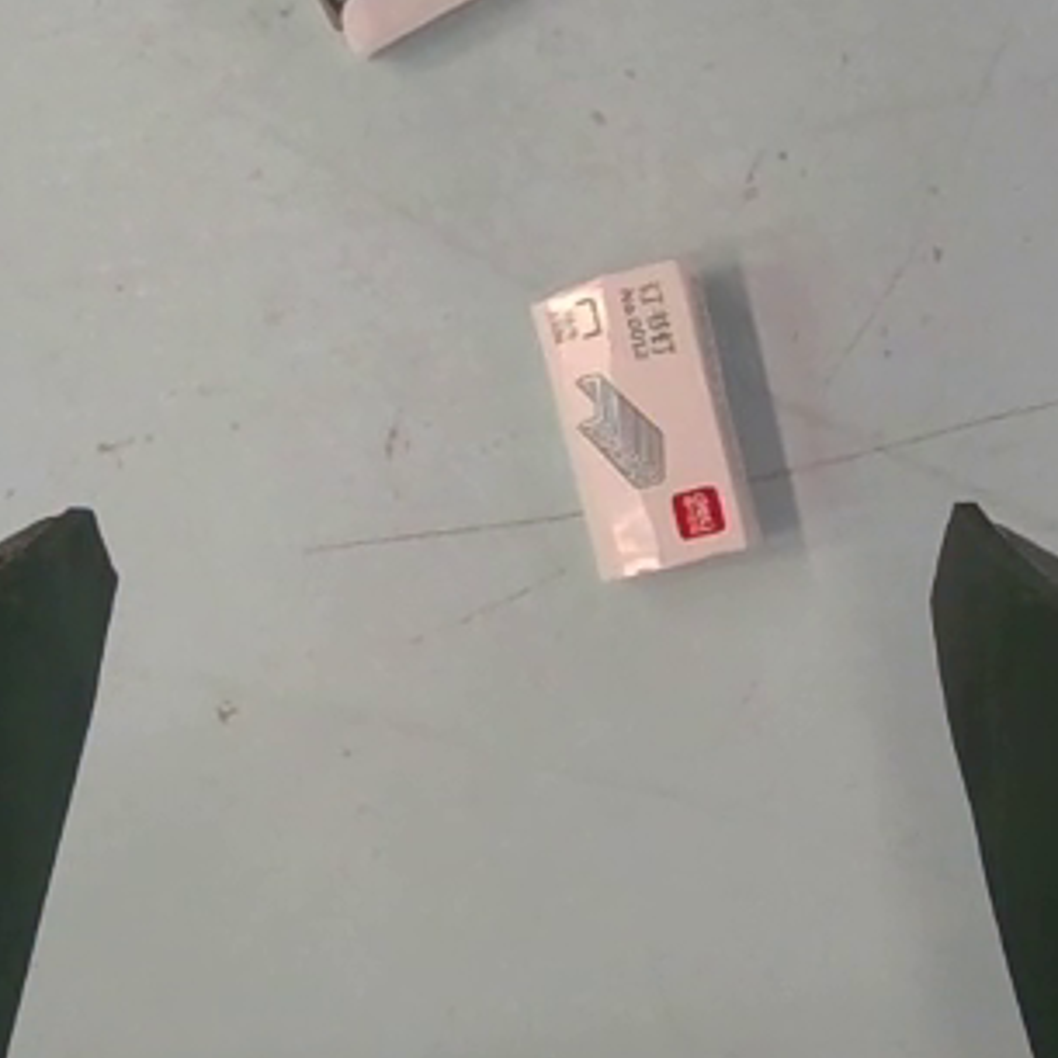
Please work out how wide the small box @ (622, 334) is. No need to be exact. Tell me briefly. Just about 29 mm.
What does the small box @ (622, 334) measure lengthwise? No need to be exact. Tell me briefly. Around 54 mm long.
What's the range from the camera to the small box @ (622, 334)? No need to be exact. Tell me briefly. It's 272 mm away.
